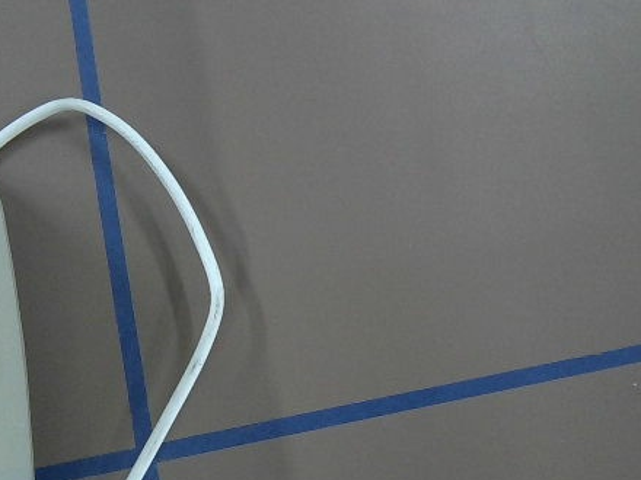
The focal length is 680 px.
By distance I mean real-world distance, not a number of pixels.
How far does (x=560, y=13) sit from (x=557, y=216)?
138mm

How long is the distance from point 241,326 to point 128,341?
64mm

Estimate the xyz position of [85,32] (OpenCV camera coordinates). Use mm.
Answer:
(-144, -127, 410)

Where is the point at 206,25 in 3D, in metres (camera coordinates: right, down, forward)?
(-0.072, -0.134, 0.422)

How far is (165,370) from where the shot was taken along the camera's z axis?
1.252 ft

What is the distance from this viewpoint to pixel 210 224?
0.400 meters

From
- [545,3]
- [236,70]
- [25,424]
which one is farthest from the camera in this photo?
[545,3]

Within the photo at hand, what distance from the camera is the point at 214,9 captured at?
42.4cm

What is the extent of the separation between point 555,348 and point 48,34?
1.189ft

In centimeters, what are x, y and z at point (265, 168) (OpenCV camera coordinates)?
(-3.3, -4.4, 41.1)

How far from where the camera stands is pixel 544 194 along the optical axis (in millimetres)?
432

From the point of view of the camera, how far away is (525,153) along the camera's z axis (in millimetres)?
435

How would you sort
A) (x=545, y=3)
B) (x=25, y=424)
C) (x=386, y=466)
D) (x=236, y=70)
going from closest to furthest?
(x=25, y=424), (x=386, y=466), (x=236, y=70), (x=545, y=3)

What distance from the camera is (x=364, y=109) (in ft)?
1.397

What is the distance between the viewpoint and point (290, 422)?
38.6 centimetres

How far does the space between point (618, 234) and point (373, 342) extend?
172 mm

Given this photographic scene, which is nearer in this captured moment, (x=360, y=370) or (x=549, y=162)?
(x=360, y=370)

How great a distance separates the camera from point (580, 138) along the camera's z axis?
0.442m

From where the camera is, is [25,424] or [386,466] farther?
[386,466]

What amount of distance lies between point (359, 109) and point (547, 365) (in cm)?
19.4

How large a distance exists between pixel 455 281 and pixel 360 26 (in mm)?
173

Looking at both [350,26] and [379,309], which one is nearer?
[379,309]

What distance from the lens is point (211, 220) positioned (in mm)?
401
